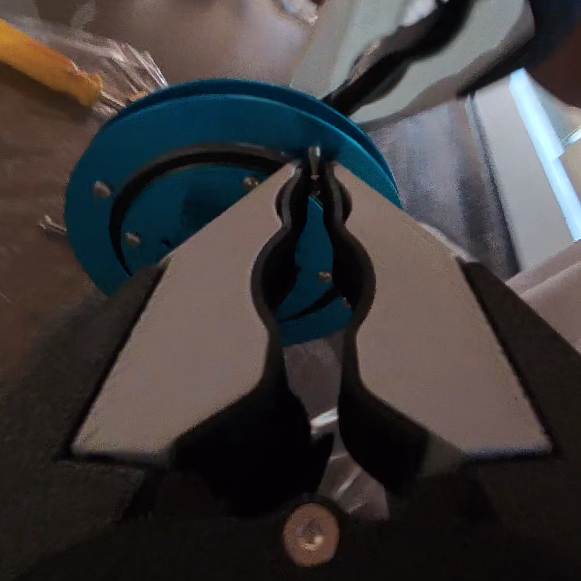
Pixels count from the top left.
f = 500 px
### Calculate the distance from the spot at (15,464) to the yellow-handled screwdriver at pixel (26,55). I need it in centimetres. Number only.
24.8

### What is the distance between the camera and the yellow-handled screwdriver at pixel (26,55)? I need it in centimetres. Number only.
24.5

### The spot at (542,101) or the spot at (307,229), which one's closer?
spot at (307,229)

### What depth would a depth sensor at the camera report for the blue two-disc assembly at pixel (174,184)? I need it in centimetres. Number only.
15.7

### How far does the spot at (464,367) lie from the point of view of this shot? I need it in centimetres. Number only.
7.6

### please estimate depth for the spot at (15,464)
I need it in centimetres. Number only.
6.8

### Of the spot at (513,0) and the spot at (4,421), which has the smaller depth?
spot at (4,421)

